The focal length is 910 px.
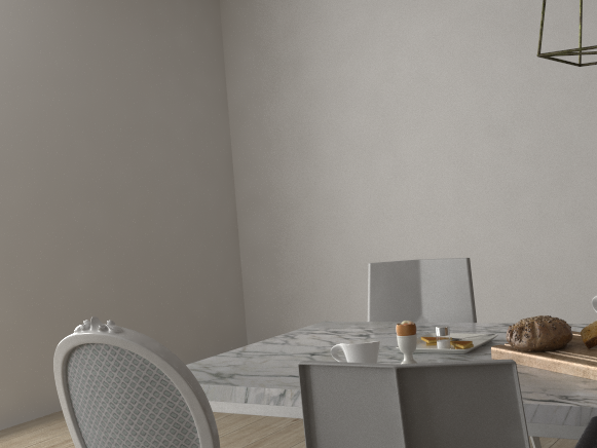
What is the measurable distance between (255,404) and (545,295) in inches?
123

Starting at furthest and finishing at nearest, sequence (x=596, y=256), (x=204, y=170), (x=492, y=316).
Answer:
1. (x=204, y=170)
2. (x=492, y=316)
3. (x=596, y=256)

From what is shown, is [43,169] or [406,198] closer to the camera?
[43,169]

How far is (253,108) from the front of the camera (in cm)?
586

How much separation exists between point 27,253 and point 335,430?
3.39 meters

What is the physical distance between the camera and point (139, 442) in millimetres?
1658

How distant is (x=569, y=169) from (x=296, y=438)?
2087mm

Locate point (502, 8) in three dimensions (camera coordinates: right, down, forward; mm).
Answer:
(1113, -1172, 4876)

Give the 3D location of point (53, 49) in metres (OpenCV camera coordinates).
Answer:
(-1.27, -0.91, 4.80)

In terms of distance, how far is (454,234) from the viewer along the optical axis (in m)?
5.14

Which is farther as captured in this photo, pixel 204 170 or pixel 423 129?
pixel 204 170

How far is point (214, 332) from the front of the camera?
5761 millimetres

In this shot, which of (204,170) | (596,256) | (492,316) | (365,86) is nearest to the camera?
(596,256)

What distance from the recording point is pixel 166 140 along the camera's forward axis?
548 centimetres

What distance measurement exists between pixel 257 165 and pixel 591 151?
7.09 ft

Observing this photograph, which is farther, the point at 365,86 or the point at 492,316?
the point at 365,86

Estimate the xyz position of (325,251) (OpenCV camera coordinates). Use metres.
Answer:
(0.17, 0.17, 5.64)

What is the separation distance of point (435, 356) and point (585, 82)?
2861 mm

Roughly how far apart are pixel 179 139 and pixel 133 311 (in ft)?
3.60

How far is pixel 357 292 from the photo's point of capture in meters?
5.54

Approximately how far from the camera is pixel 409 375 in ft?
4.68

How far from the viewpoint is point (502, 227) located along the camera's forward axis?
498cm

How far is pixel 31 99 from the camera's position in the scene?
15.3ft
